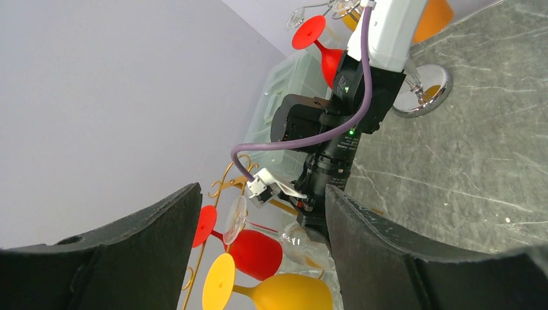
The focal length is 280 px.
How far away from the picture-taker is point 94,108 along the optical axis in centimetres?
64.2

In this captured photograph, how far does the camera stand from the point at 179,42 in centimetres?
78.6

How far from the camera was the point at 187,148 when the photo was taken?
2.459 feet

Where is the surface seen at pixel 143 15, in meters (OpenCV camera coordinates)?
(-0.347, -0.380, 0.740)

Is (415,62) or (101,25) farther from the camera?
(415,62)

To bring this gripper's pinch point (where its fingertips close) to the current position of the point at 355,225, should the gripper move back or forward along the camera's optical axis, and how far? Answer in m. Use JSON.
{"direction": "back", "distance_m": 0.055}

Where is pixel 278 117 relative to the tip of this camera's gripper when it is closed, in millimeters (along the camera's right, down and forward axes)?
(13, -68, 212)

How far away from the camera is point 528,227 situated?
0.410 meters

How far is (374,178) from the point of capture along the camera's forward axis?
0.669m

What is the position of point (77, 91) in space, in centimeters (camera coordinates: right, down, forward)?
(-44.6, -14.9, 62.8)

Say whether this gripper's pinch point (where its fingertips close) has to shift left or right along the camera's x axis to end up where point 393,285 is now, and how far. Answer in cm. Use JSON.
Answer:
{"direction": "right", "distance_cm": 3.4}

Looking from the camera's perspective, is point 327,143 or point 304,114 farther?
point 327,143

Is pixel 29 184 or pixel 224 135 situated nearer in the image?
pixel 29 184

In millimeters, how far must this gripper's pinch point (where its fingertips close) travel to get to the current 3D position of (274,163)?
512

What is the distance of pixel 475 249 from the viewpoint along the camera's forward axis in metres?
0.447

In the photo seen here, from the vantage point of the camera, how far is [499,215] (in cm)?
44.4

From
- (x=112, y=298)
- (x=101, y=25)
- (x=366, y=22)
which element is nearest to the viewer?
(x=112, y=298)

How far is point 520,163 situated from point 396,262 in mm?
546

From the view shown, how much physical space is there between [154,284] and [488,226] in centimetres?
53.3

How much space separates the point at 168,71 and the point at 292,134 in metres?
0.550

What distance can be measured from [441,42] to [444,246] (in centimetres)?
81.0

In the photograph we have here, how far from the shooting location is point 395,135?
67.9cm

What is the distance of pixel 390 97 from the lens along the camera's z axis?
33.8 centimetres

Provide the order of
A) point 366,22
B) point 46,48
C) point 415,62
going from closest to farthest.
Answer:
1. point 366,22
2. point 46,48
3. point 415,62

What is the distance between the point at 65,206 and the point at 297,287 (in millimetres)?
514

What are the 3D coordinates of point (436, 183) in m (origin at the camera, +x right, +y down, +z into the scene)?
(0.323, 0.052, 0.548)

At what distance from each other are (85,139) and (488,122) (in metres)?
0.837
